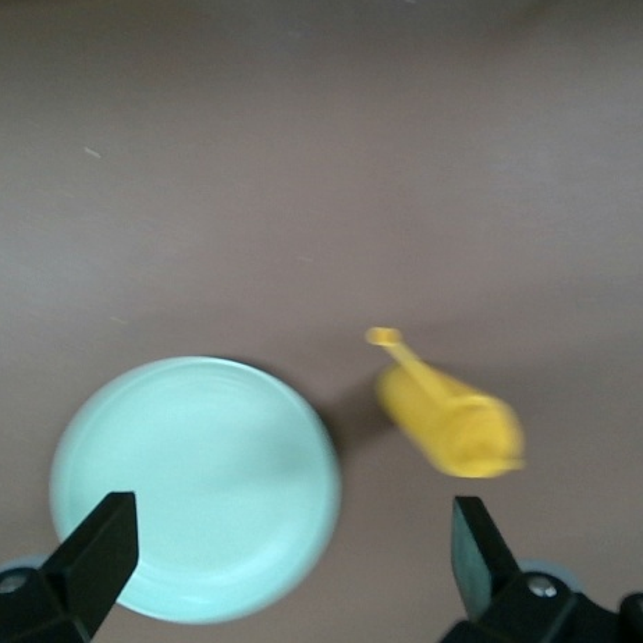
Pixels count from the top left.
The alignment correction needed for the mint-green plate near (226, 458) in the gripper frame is 0.07 metres left and 0.08 metres down.
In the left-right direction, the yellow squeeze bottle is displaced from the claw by 0.08 metres right.
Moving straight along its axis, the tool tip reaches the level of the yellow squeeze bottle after 0.12 metres.
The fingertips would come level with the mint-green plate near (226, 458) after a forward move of 0.24 metres.
